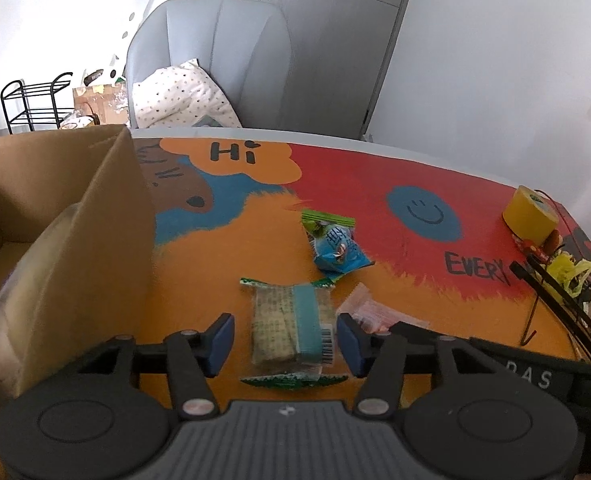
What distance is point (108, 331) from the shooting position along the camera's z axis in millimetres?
101

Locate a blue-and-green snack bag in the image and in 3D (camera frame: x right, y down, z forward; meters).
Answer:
(336, 247), at (0.029, 0.005, 0.211)

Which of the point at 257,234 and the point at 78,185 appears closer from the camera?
the point at 78,185

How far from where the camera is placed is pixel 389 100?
1.554m

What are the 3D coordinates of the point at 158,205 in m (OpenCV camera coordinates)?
(-0.118, -0.030, 0.239)

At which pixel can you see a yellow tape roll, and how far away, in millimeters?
[531, 217], 300 millimeters

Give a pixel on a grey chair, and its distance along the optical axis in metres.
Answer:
[210, 60], 0.732 metres

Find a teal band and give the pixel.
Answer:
(308, 324)

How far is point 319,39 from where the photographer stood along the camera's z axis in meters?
1.429

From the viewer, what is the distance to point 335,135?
191.7cm

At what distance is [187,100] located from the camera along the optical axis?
69.0cm

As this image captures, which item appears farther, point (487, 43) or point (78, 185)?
point (487, 43)

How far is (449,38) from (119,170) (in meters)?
1.422

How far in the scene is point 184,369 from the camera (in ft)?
0.242

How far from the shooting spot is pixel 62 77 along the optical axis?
110.4cm

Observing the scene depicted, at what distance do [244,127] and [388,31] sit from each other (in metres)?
1.278

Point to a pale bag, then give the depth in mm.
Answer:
(29, 285), 96 mm

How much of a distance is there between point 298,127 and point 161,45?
1.302 meters

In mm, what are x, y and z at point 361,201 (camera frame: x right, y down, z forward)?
(67, -39, 295)

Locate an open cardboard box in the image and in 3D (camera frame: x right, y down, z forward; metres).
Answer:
(101, 237), at (-0.079, -0.002, 0.103)

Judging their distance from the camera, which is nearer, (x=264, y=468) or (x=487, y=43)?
(x=264, y=468)

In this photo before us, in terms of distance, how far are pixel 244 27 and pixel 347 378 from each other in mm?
878

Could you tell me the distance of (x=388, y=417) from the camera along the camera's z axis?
0.181ft
